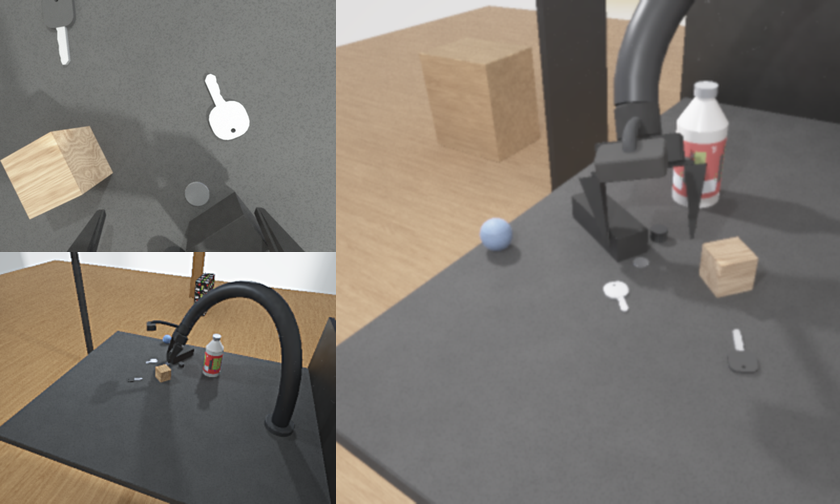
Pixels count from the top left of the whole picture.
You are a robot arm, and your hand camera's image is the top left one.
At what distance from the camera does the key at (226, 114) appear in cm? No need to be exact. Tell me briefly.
Around 15 centimeters.
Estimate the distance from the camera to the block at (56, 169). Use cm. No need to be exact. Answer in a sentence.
It's about 13 centimeters away.
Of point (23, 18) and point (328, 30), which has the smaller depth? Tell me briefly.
Point (328, 30), it seems.
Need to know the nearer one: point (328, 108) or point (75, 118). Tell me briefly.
point (328, 108)
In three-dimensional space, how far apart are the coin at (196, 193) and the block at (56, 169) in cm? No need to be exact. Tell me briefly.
10 centimeters or so.
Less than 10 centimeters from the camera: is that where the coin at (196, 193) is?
Nope
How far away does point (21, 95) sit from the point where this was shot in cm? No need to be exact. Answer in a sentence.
I'd say 19 centimeters.
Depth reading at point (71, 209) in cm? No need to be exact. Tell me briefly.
19 centimeters.
